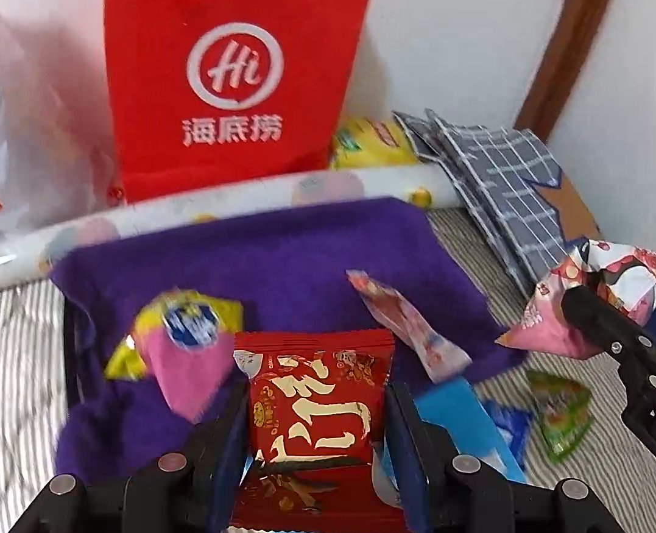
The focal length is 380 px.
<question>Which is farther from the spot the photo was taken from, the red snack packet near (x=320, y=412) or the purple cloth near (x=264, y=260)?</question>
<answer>The purple cloth</answer>
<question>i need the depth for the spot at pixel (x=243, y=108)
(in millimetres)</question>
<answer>325 mm</answer>
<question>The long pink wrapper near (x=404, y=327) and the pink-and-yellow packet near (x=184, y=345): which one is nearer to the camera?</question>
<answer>The pink-and-yellow packet</answer>
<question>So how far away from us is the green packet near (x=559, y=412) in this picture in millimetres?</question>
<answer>252 mm</answer>
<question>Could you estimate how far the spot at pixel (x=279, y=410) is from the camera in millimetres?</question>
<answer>99 mm</answer>
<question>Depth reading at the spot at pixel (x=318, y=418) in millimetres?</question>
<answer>98 mm</answer>
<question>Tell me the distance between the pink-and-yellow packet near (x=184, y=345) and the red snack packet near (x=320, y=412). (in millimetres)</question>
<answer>133 mm</answer>
